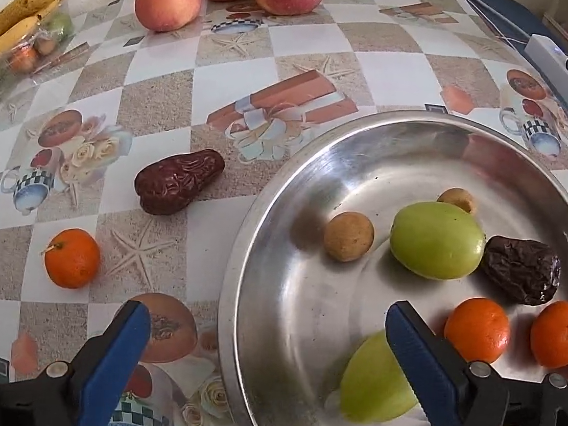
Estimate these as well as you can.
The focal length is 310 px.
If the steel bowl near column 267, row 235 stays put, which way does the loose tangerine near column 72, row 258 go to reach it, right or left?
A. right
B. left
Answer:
A.
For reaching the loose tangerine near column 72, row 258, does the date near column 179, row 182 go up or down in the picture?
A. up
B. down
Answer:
B.
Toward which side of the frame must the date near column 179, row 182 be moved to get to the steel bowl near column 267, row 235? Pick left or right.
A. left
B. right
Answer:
B.
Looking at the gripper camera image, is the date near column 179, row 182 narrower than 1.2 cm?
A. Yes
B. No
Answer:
B.
